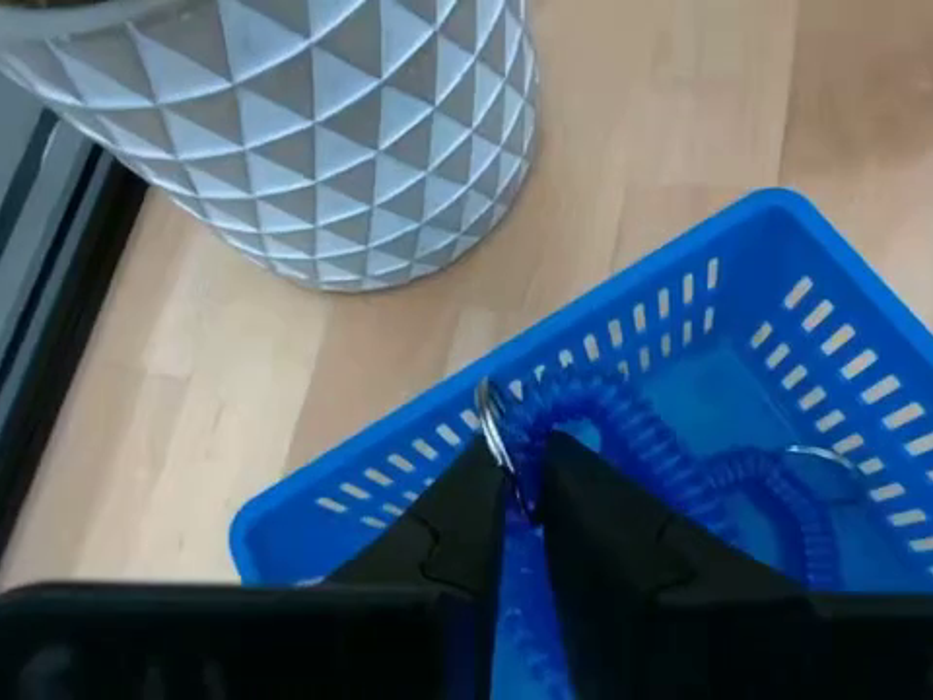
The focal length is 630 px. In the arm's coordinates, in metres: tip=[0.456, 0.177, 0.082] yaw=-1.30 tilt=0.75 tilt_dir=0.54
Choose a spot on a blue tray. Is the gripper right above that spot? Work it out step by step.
Blue tray: pixel (691, 319)
Going straight down, the gripper lands at: (567, 520)
Error right in the image ≈ 0.038 m
Error up in the image ≈ 0.049 m
Image right, in the arm's axes = (cos(yaw), sin(yaw)) = (cos(-1.30), sin(-1.30)) = (0.267, -0.964)
Image up, in the arm's axes = (-sin(yaw), cos(yaw)) = (0.964, 0.267)
Move = error right × image right + error up × image up = 0.038 × (0.267, -0.964) + 0.049 × (0.964, 0.267) = (0.057, -0.024) m
Target = tip + move = (0.456, 0.177) + (0.057, -0.024) = (0.513, 0.153) m
Distance to move = √(0.057² + (-0.024)²) = 0.062 m
Lined up (within 0.02 m)? 0.062 ≥ 0.02, so no
